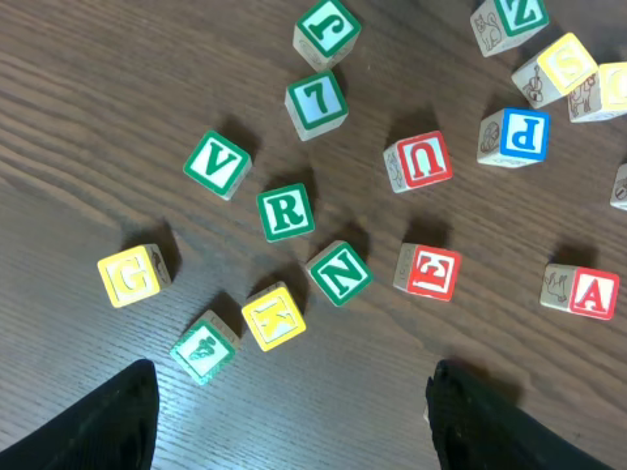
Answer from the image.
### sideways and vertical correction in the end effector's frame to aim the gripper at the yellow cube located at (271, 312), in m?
To line the gripper up with the yellow cube located at (271, 312) in its own frame, it should move 0.011 m left and 0.082 m down.

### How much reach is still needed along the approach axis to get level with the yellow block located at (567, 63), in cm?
About 21.3 cm, forward only.

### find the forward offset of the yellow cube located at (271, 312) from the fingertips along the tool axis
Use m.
0.138 m more.

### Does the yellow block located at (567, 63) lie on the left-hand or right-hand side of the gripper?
For the yellow block located at (567, 63), it's right.

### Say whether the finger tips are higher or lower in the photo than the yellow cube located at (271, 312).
In the photo, the finger tips appear lower than the yellow cube located at (271, 312).

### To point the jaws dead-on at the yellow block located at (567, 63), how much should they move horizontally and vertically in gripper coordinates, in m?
Move the gripper 0.173 m right and 0.053 m up.

